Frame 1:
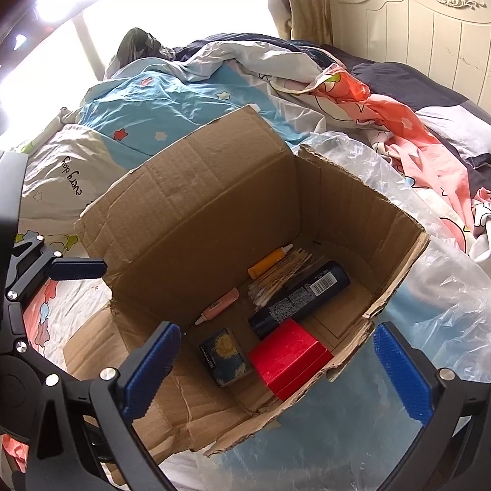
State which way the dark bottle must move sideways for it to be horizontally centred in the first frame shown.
left
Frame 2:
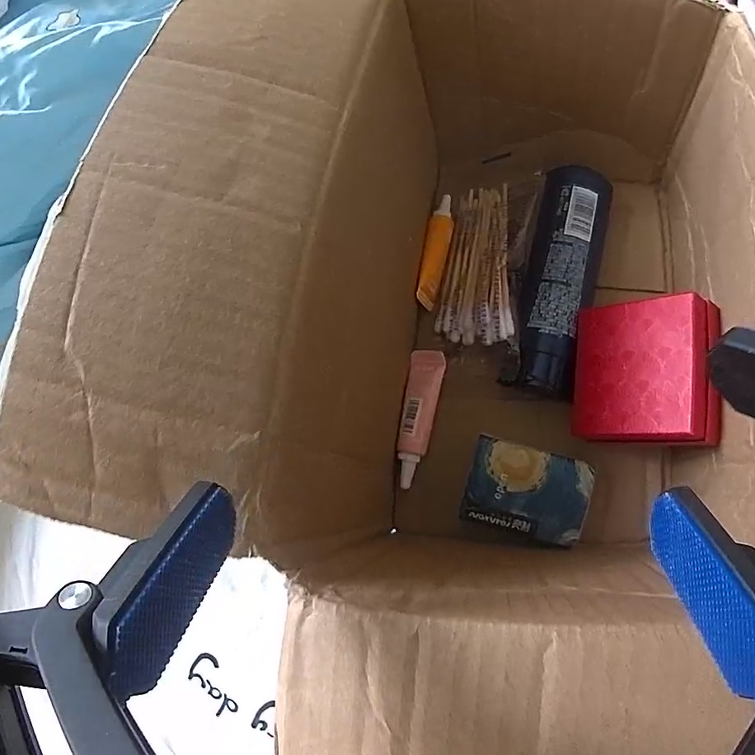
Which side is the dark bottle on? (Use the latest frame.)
right
